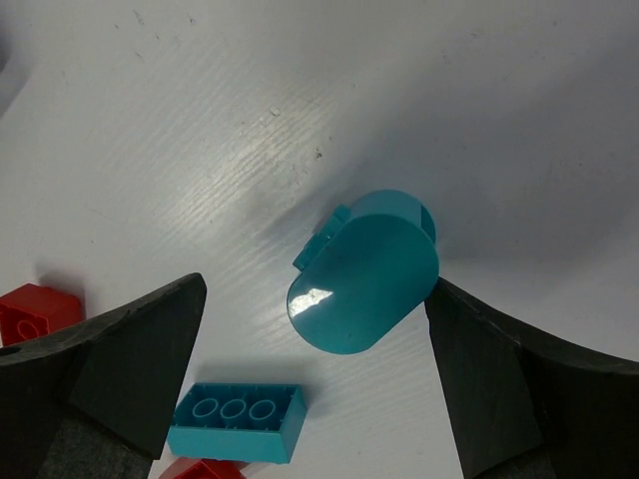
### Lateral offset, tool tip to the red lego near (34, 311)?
It comes to 14.3 cm left.

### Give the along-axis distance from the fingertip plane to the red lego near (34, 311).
Close to 1.4 cm.

